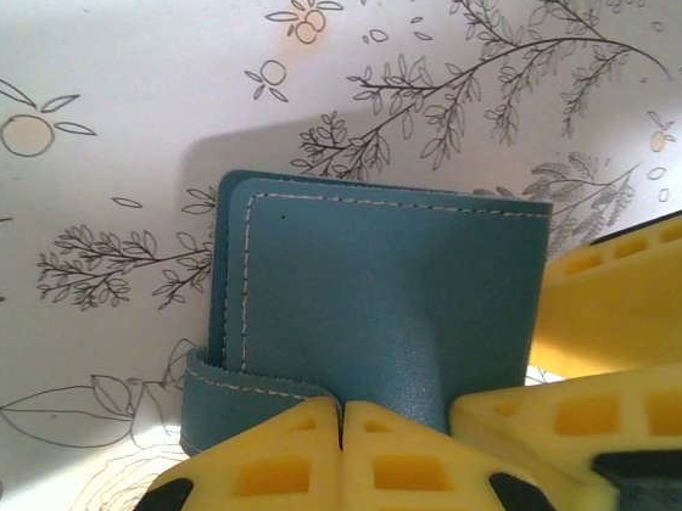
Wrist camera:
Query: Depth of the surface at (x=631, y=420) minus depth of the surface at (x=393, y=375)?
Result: approx. -28 millimetres
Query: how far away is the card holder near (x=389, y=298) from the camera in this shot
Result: approx. 98 millimetres
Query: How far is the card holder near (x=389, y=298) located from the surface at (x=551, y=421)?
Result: approx. 36 millimetres
